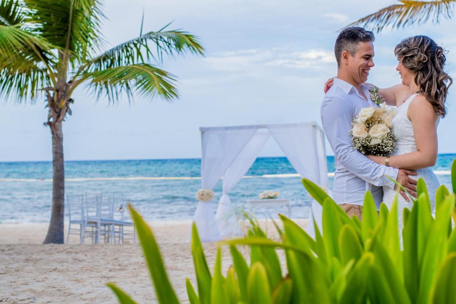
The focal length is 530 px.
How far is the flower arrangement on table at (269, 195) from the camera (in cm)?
1086.7
